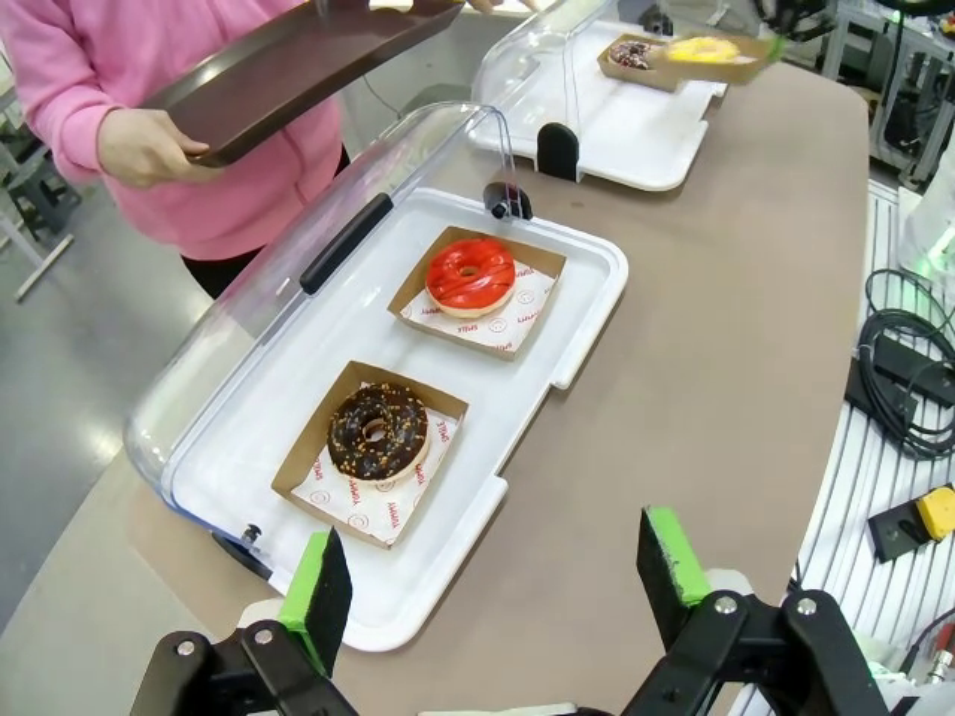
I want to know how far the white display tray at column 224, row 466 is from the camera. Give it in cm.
approx. 50 centimeters
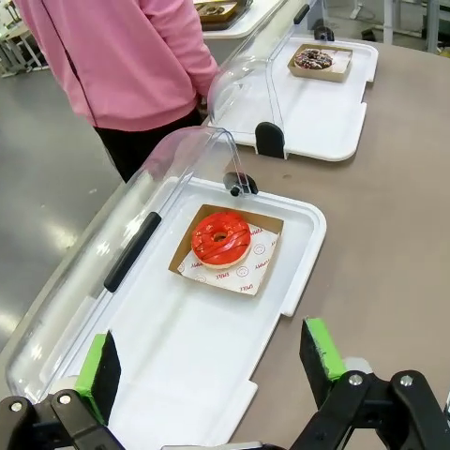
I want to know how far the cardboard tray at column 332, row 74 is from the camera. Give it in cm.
approx. 68 centimeters
